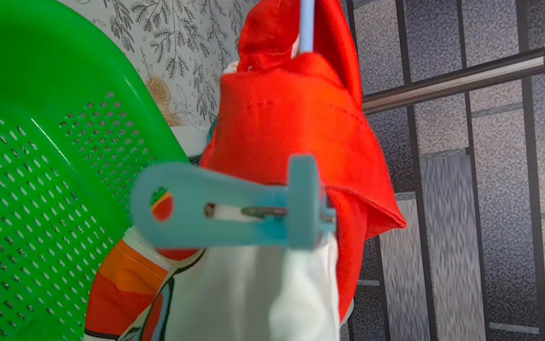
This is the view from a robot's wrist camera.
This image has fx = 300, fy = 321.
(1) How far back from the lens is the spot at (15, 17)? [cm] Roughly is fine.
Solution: Roughly 19 centimetres
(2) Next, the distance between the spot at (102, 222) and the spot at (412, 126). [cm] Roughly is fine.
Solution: Roughly 52 centimetres
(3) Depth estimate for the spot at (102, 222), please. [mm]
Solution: Roughly 293 millimetres
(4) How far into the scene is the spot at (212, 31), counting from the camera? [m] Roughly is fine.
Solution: Roughly 0.45 metres
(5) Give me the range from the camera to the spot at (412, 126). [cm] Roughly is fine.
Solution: Roughly 56 centimetres
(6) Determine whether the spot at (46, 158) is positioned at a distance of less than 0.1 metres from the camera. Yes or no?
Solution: No
